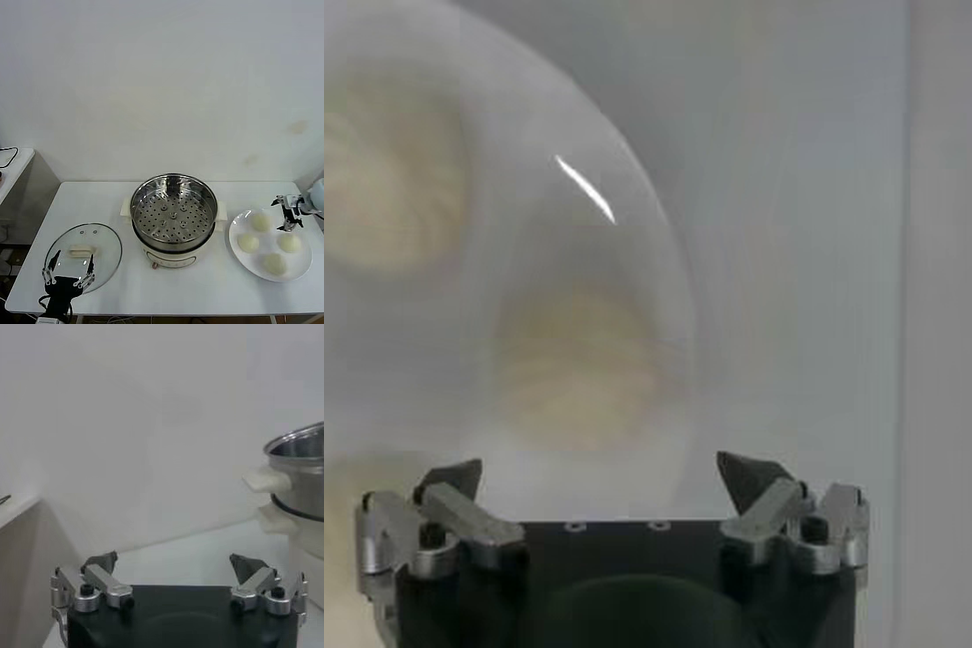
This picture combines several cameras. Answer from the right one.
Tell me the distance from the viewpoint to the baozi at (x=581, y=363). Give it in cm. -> 29.3 centimeters
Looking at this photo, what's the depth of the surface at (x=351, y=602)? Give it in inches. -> 9.1 inches
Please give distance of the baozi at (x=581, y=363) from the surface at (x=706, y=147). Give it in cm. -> 14.8 centimeters
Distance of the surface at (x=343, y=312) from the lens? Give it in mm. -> 238 millimeters
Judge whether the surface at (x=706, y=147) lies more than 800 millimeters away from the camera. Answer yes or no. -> no
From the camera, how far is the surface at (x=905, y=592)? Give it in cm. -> 41.9 centimeters
